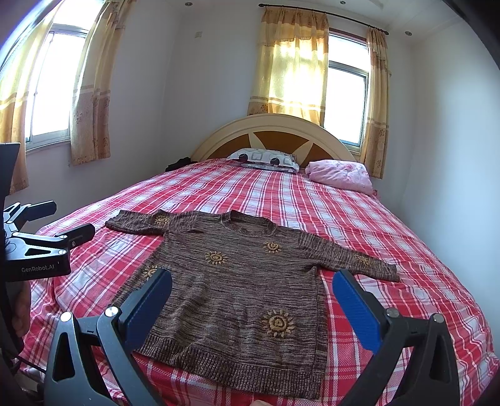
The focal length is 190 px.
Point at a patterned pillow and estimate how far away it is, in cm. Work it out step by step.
Location: (273, 160)
Endpoints: (230, 155), (296, 163)
Size in the image = √((296 - 230)² + (163 - 155)²) = 66 px
Actual size ≈ 58.8 cm
Distance from the camera = focal length × actual size / size in the image = 190 × 58.8 / 66 = 169.3 cm
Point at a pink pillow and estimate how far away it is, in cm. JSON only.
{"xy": [346, 175], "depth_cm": 144.4}
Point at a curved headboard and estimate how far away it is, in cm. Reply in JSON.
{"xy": [283, 133], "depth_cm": 182.8}
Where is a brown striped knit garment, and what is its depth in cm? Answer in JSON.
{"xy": [242, 320], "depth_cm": 29.8}
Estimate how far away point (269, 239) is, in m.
0.573
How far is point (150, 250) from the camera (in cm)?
45.4
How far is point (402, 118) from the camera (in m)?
1.505
